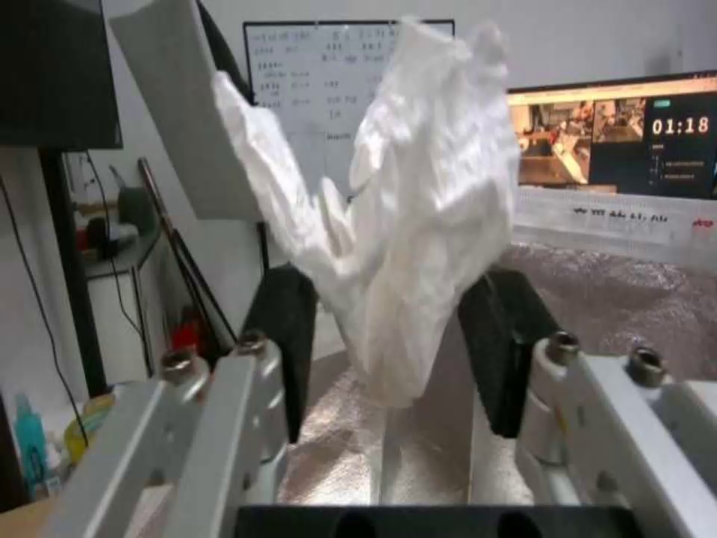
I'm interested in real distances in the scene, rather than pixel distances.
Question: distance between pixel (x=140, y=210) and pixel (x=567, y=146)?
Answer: Somewhere around 2.046m.

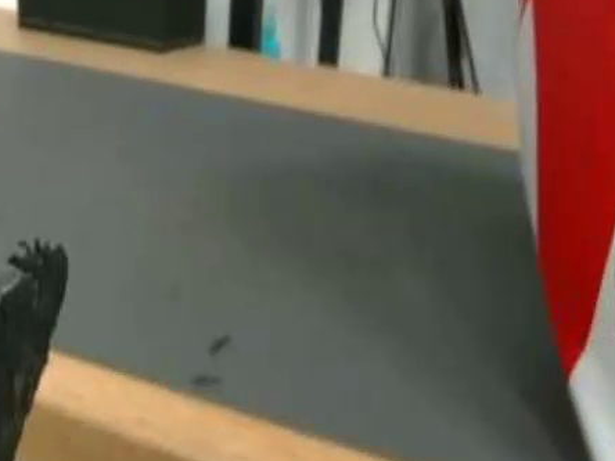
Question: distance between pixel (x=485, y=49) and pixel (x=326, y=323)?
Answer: Somewhere around 2.805m.

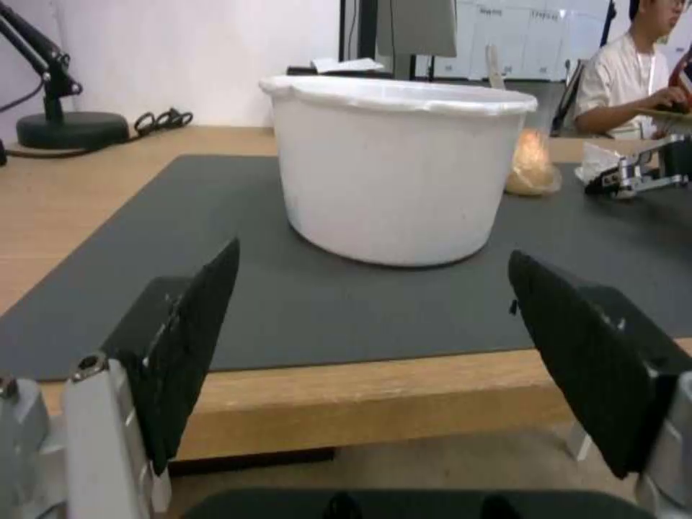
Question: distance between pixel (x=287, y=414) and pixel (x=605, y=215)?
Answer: Somewhere around 0.406m.

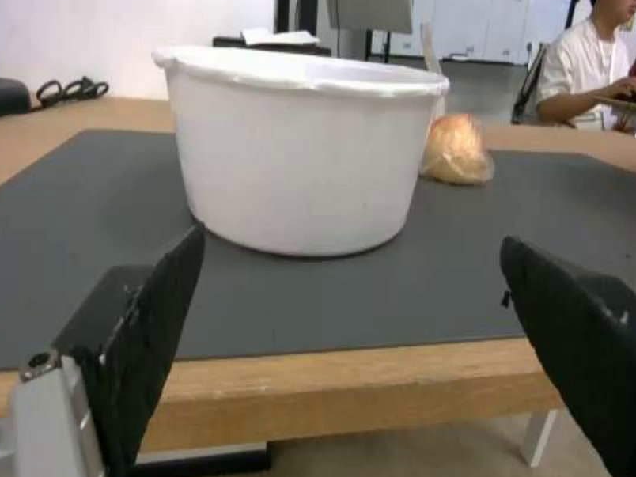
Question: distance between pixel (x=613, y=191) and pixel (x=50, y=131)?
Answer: Somewhere around 0.737m.

